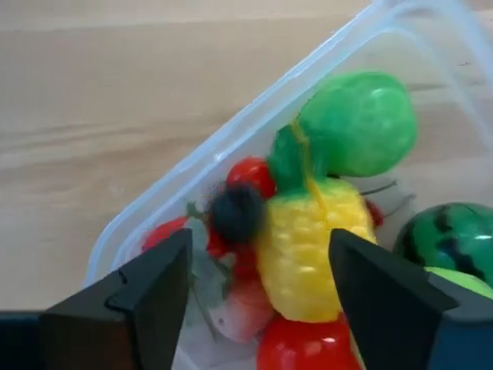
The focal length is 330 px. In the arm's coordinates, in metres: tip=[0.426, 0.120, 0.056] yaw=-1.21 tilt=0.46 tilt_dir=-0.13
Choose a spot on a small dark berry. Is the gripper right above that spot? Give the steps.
Small dark berry: at (235, 210)
Where the gripper would land: (256, 241)
Offset right in the picture ≈ -0.008 m
Offset up in the picture ≈ 0.012 m
Picture right, in the arm's axes = (cos(yaw), sin(yaw)) = (cos(-1.21), sin(-1.21)) = (0.353, -0.936)
Picture up, in the arm's axes = (-sin(yaw), cos(yaw)) = (0.936, 0.353)
Move = offset right * picture right + offset up * picture up = -0.008 * (0.353, -0.936) + 0.012 * (0.936, 0.353) = (0.008, 0.012) m
New position = tip + move = (0.426, 0.120) + (0.008, 0.012) = (0.434, 0.132) m
Length of the move = sqrt(0.008^2 + 0.012^2) = 0.014 m
Lined up (within 0.02 m)? 0.014 < 0.02, so yes
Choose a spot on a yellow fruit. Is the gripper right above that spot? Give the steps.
Yellow fruit: at (310, 247)
Where the gripper would land: (256, 241)
Offset right in the picture ≈ 0.018 m
Offset up in the picture ≈ -0.001 m
Picture right, in the arm's axes = (cos(yaw), sin(yaw)) = (cos(-1.21), sin(-1.21)) = (0.353, -0.936)
Picture up, in the arm's axes = (-sin(yaw), cos(yaw)) = (0.936, 0.353)
Move = offset right * picture right + offset up * picture up = 0.018 * (0.353, -0.936) + (-0.001) * (0.936, 0.353) = (0.005, -0.017) m
New position = tip + move = (0.426, 0.120) + (0.005, -0.017) = (0.431, 0.103) m
Length of the move = sqrt(0.005^2 + (-0.017)^2) = 0.018 m
Lined up (within 0.02 m)? 0.018 < 0.02, so yes
